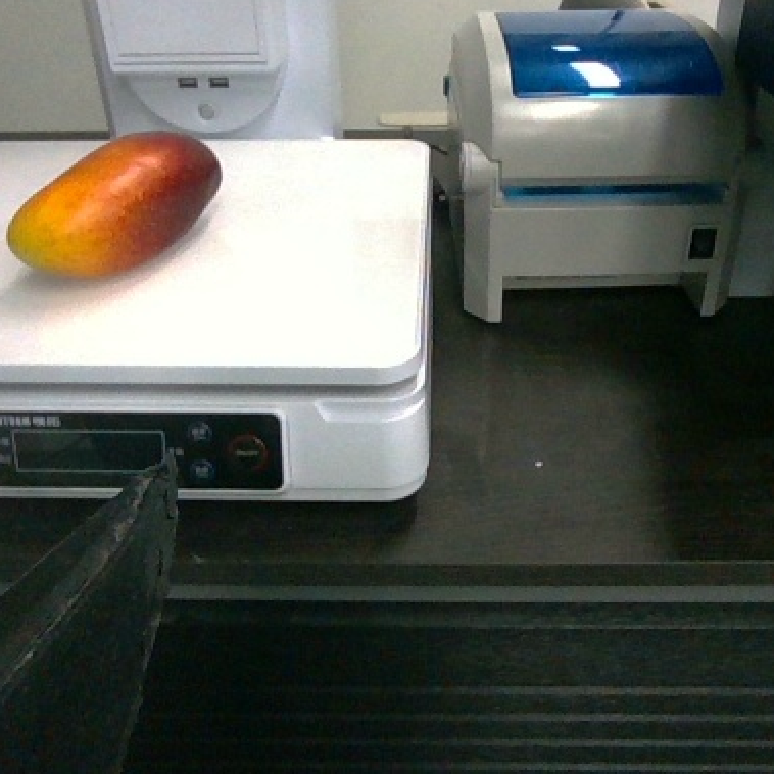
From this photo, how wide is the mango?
5.7 centimetres
